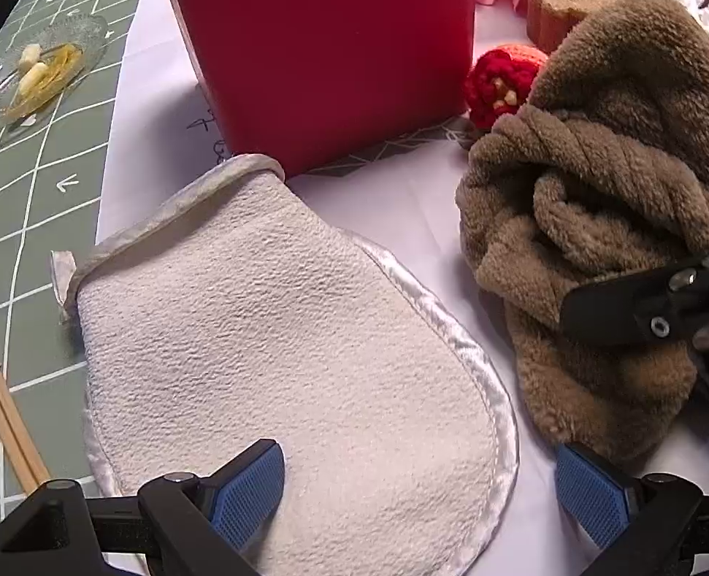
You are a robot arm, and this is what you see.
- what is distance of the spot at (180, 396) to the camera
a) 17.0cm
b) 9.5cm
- a) 17.0cm
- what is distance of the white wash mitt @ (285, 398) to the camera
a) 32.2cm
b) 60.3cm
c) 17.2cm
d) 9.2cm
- c) 17.2cm
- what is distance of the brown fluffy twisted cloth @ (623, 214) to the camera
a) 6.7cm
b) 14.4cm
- b) 14.4cm
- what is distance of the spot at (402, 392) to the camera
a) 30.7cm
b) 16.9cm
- b) 16.9cm
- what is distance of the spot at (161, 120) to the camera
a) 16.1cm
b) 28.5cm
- b) 28.5cm
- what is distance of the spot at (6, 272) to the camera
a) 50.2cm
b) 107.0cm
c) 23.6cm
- c) 23.6cm
